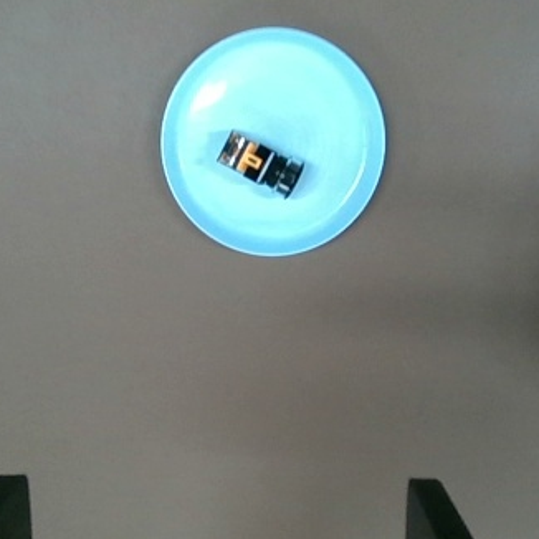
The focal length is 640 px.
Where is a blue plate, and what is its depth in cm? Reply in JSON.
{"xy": [273, 141], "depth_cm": 54.5}
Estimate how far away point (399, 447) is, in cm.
60.8
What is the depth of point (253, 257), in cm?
57.3
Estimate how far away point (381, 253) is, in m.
0.568
